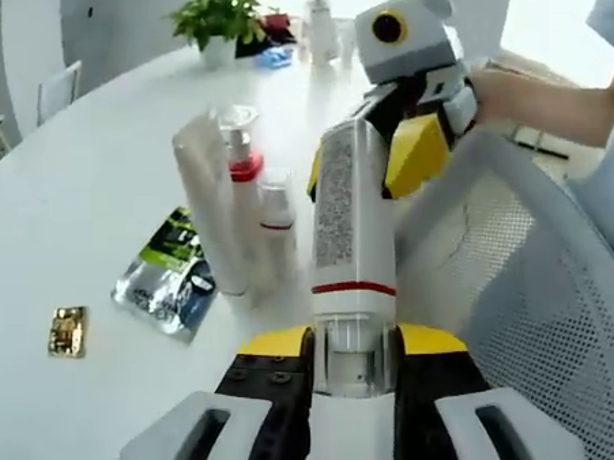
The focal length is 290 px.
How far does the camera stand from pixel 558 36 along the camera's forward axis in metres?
1.28

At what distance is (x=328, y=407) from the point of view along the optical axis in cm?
20.4

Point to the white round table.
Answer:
(40,210)

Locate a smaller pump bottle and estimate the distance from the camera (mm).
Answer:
(275, 226), 234 mm

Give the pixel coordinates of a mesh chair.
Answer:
[543,319]

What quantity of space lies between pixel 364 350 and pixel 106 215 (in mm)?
413

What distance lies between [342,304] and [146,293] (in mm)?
252

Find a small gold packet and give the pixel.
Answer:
(68, 331)

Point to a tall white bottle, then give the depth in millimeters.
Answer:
(353,230), 119 millimeters

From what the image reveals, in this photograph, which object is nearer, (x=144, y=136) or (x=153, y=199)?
(x=153, y=199)

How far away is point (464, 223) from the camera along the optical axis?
25.7 cm

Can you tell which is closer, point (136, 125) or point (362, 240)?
point (362, 240)

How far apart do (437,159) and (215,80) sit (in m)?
0.87

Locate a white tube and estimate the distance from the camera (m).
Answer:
(211, 200), 0.170 m

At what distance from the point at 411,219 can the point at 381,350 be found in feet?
0.80

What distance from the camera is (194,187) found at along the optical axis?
6.03 inches

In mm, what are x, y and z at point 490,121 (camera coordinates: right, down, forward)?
(170, -99, 215)

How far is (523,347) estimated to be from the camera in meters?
0.16

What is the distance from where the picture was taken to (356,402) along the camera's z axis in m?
0.21

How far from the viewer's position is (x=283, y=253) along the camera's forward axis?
25.6cm

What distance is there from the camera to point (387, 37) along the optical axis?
0.557 ft

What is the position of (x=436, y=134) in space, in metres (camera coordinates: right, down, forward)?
(0.062, -0.046, 0.124)

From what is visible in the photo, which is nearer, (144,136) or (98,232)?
(98,232)
